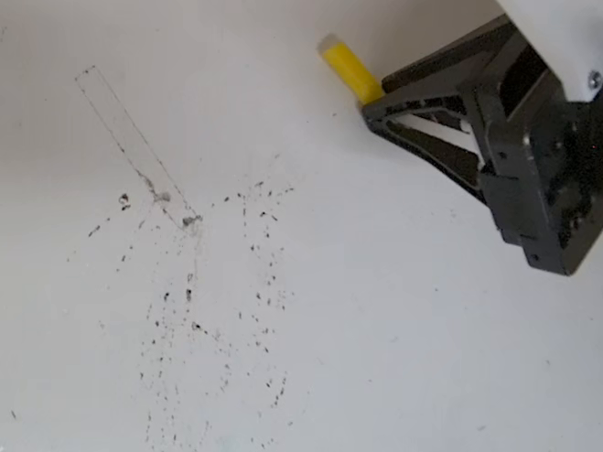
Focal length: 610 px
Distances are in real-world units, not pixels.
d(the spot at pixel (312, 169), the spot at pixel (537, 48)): 11.4 cm
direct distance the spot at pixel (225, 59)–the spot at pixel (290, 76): 3.5 cm
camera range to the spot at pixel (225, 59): 30.1 cm
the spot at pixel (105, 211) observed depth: 26.9 cm
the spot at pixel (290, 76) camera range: 31.6 cm
